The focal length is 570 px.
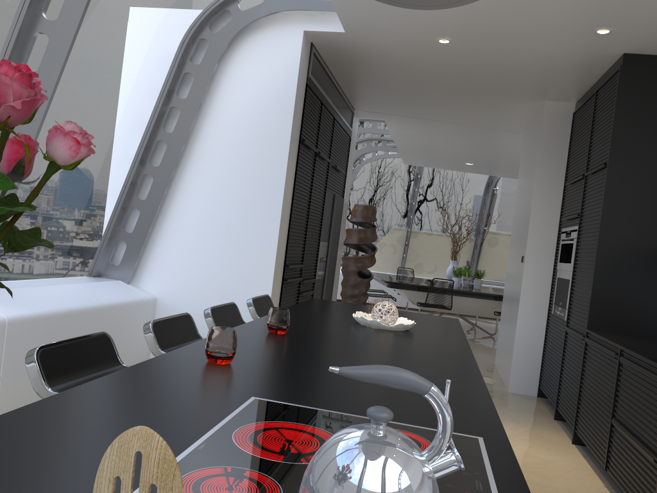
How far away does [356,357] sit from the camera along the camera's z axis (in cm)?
208

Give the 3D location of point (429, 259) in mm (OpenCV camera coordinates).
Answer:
(2245, 292, 12643)

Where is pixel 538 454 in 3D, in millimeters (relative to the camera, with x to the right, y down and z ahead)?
(1434, 1416, 3883)

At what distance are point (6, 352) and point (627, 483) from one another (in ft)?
11.4

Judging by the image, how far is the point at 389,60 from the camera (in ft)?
16.4

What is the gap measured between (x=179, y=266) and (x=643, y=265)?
140 inches

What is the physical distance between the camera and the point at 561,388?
4.76m

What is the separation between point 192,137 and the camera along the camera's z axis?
185 inches

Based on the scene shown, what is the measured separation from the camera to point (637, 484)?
2954 mm

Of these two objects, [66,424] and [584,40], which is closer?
[66,424]

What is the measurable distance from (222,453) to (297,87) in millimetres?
3866

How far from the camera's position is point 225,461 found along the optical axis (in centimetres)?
101

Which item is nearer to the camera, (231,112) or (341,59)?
(231,112)

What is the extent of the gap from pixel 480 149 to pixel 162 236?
5.41 metres

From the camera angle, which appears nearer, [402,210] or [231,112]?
[231,112]

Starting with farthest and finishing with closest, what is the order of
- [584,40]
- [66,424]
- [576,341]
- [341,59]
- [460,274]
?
[460,274] > [341,59] > [576,341] > [584,40] > [66,424]

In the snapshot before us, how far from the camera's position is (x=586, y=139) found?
4944 millimetres

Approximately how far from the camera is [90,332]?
387cm

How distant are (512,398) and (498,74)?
2.99 m

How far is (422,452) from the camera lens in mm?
879

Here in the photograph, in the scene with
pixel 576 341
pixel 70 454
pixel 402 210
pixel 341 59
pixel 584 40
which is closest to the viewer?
pixel 70 454

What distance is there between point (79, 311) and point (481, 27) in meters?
3.37

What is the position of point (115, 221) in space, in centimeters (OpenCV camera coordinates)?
(-175, -21, 467)
